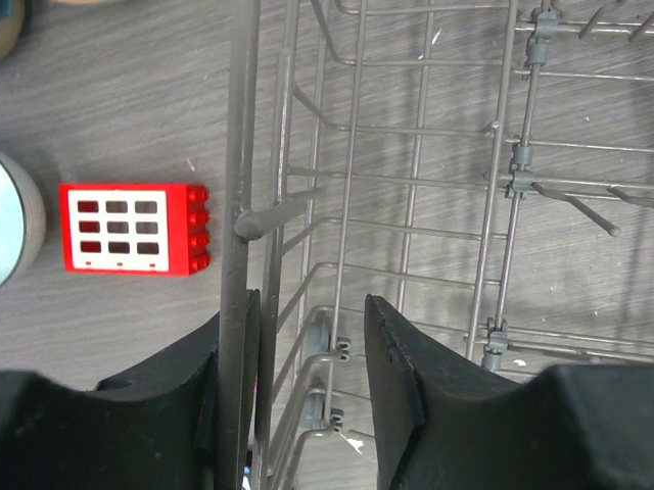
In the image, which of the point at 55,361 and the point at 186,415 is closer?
the point at 186,415

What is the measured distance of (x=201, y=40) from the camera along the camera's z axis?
12.26 inches

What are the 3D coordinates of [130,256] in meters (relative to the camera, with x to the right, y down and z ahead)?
(-0.137, 0.008, 0.304)

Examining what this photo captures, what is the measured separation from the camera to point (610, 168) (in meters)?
0.290

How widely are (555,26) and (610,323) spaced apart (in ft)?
0.650

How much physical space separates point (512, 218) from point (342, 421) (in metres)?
0.192

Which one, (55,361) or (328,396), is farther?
(55,361)

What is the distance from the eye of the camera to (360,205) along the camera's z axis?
314mm

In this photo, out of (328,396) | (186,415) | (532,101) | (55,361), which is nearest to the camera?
(186,415)

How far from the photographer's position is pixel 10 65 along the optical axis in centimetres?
33.1

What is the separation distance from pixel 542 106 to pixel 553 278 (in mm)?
115

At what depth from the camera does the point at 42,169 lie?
339mm

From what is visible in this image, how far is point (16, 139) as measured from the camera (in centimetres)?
33.8

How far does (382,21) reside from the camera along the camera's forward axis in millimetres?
295

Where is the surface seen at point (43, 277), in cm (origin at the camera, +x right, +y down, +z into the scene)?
(-23.0, 2.6, 35.1)

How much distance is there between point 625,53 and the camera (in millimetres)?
280

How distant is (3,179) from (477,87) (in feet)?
1.134
